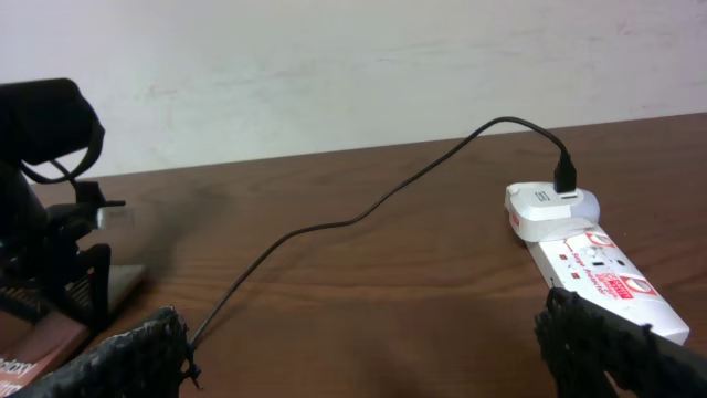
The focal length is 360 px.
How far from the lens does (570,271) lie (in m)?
0.28

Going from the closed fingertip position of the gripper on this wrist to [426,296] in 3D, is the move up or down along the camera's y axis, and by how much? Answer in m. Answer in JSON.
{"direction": "down", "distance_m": 0.054}

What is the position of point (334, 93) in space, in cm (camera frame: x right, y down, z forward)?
(-2.6, -16.8, 58.1)

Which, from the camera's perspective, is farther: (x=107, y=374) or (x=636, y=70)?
(x=636, y=70)

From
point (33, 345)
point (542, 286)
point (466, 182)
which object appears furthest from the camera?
point (466, 182)

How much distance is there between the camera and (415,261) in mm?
360

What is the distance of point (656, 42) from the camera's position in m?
0.50

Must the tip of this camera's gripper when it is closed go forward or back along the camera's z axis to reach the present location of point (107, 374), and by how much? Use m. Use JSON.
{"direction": "back", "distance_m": 0.026}

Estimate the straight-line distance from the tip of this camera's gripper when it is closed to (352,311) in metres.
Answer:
0.23

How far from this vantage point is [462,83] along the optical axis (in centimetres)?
55.8

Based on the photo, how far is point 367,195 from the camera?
0.49m

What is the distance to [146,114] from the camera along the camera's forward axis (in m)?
0.63

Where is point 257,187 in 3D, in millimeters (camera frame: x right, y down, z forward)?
(-143, -15, 558)

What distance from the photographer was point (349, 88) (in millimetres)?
575

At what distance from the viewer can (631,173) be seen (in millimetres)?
432

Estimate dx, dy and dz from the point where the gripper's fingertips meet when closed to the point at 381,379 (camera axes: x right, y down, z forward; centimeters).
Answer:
(2.3, 9.8, 16.4)

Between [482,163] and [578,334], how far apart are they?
0.47 m

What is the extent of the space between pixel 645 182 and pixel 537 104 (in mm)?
204

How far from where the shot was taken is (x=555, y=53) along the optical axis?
20.60 inches

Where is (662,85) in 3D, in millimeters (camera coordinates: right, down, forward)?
(465, -166, 529)

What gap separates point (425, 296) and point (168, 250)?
1.060ft

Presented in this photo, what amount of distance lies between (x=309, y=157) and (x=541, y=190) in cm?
39.2

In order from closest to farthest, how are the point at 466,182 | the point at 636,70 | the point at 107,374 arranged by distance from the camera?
the point at 107,374 → the point at 466,182 → the point at 636,70

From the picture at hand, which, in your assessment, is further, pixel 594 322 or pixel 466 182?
pixel 466 182

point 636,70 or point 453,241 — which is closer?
point 453,241

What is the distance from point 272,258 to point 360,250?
100 mm
